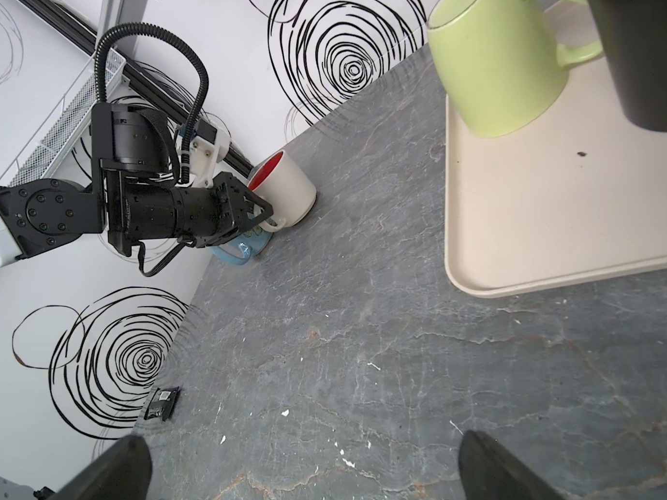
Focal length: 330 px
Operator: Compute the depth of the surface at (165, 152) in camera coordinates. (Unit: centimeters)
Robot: 33.1 centimeters or so.
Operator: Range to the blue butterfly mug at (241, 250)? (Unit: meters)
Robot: Its depth is about 0.548 meters.
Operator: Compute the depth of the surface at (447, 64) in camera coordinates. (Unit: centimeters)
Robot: 28.3 centimeters from the camera.
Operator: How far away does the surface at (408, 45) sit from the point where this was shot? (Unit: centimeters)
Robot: 57.1 centimeters from the camera.
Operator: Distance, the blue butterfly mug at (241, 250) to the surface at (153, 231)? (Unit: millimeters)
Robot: About 214 millimeters.
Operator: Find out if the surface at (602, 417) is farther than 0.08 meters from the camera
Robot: Yes
